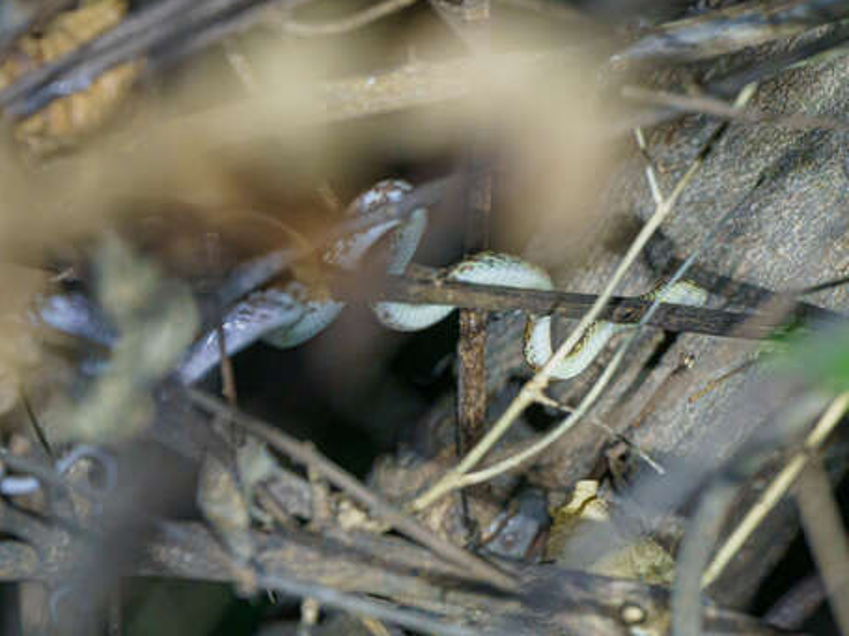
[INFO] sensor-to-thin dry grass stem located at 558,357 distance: 12.2in
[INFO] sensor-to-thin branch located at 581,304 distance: 13.1in
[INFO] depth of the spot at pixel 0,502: 11.7in
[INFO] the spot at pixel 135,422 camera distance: 12.1in
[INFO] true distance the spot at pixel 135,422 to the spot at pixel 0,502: 1.9in
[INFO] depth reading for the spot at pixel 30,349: 12.2in
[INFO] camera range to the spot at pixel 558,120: 13.2in
